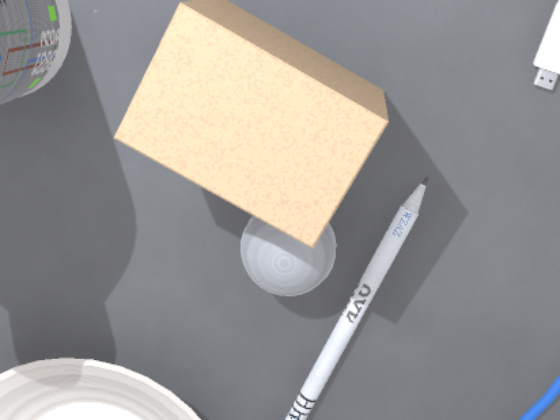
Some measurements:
Operator: Next, the distance between the pen at pixel (350, 320) and the point at (403, 416). Give it in inches.
Robot: 2.3 inches
Operator: From this vantage point, how far off is the box at pixel (254, 117), in inches?
Robot: 11.1 inches
Operator: If you measured straight from the point at (56, 108) to the ball at pixel (286, 258) with a ruler, what would you get, in inches?
Robot: 4.8 inches
Operator: distance camera the point at (403, 416)
Give it in inches.
Robot: 15.6 inches
